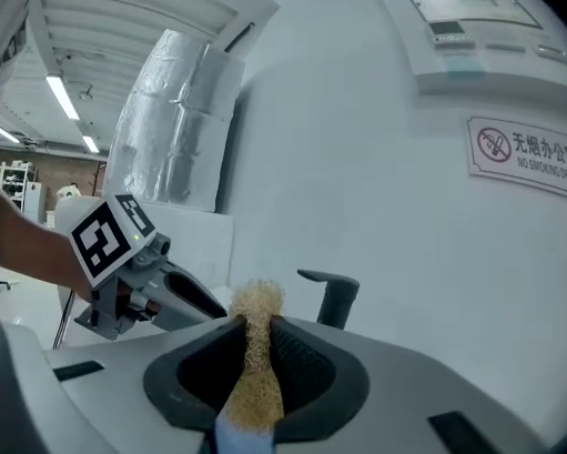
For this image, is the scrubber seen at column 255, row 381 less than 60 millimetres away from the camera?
Nope
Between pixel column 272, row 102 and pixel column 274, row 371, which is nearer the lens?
Pixel column 274, row 371
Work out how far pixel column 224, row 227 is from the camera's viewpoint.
518 millimetres
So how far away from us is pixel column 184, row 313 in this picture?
132 millimetres
